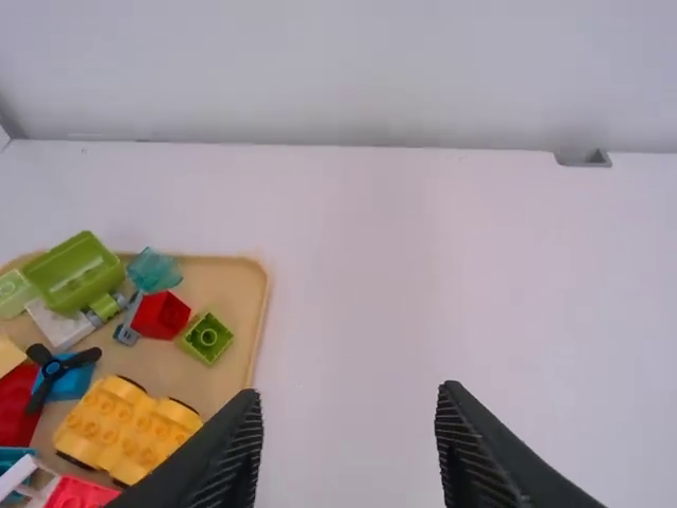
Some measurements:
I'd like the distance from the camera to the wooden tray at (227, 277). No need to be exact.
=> Somewhere near 16 in.
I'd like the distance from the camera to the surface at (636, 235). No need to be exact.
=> Somewhere near 17 in.
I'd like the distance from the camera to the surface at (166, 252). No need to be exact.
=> Somewhere near 17 in.
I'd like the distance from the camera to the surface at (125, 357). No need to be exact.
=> Somewhere near 14 in.
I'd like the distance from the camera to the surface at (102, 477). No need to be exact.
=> Somewhere near 11 in.
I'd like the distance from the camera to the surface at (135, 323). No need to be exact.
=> Somewhere near 13 in.
